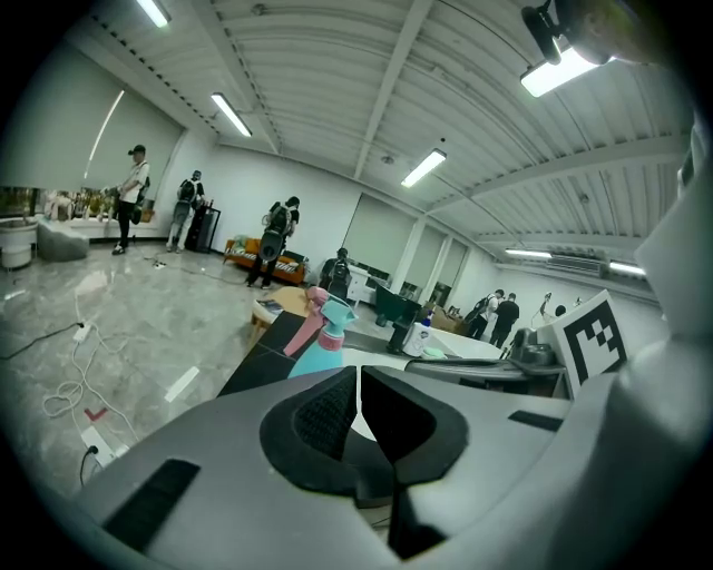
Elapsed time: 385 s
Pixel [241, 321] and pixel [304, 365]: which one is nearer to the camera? pixel [304, 365]
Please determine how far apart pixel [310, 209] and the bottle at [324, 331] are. 3.97 m
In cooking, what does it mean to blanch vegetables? Boil briefly, then cool in ice water
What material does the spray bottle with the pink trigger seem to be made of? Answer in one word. Plastic
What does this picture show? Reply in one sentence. A wide-angle view from a gripper shows a bright room with a white ceiling, several people standing around, and a table holding a spray bottle and other items.
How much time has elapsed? 385 seconds have elapsed.
